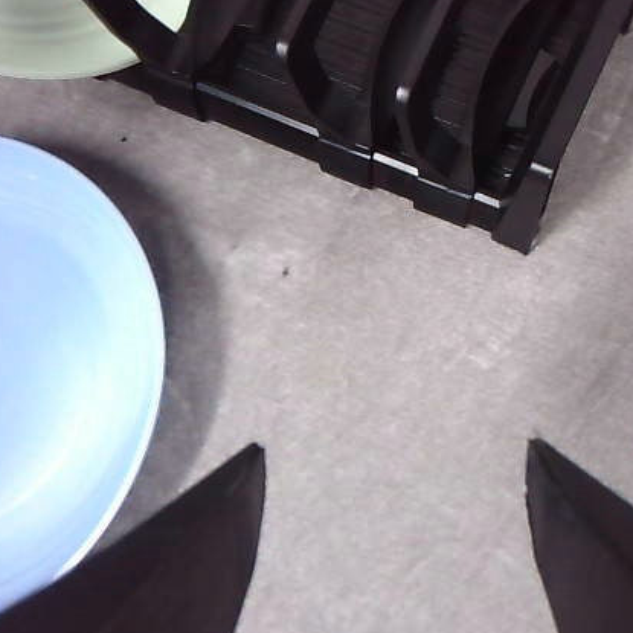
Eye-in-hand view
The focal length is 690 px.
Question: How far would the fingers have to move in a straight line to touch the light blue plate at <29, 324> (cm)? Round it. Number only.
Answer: 23

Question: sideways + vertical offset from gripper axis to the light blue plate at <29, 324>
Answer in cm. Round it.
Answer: left: 15, down: 4

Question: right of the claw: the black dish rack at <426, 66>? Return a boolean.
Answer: True

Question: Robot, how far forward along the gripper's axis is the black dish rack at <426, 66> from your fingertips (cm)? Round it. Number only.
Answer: 13

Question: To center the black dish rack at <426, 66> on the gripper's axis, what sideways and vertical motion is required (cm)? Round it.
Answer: right: 1, up: 6

